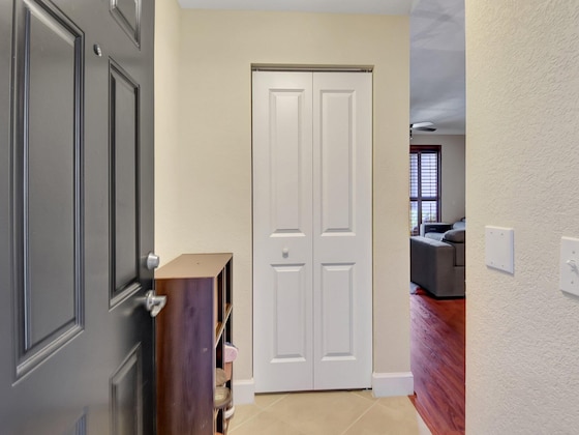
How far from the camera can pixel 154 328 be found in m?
1.05

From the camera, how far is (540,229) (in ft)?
2.19

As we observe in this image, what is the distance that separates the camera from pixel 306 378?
2.03 metres

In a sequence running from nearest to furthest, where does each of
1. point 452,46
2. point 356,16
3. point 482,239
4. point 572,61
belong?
point 572,61 < point 482,239 < point 356,16 < point 452,46

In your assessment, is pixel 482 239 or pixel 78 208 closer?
pixel 78 208

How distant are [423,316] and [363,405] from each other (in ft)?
5.71

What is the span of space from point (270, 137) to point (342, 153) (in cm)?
47

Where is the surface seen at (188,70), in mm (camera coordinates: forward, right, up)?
(1937, -613, 893)

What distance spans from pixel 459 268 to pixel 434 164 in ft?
11.1

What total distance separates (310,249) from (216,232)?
0.60 m

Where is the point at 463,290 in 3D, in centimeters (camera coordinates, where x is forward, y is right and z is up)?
(388, 219, -91)

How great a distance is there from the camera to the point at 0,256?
45 centimetres

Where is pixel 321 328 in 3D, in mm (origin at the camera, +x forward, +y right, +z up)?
(2026, 206, -718)

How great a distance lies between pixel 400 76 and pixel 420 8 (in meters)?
0.52

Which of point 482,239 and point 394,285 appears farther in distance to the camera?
point 394,285

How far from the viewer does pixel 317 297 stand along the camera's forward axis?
6.66 feet

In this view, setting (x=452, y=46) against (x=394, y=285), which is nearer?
(x=394, y=285)

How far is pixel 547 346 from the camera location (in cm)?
65

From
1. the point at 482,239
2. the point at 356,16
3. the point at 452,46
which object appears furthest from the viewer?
the point at 452,46

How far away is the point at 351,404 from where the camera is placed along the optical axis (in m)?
1.92

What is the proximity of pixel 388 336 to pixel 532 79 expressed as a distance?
170 cm

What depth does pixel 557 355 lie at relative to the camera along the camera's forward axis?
62 cm

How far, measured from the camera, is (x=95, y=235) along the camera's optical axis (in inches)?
27.3
